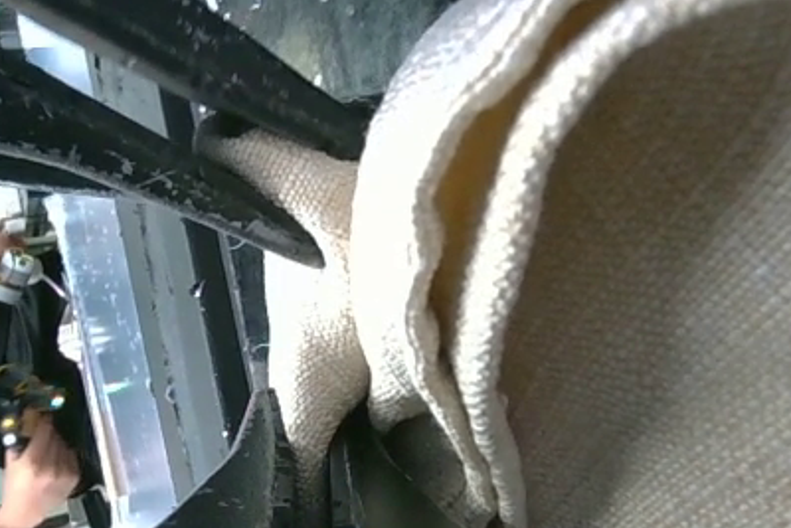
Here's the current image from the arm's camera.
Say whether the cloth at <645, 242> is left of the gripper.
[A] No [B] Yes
A

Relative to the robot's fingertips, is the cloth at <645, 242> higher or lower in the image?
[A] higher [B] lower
A

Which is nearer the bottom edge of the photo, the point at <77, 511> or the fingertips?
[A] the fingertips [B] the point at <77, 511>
B

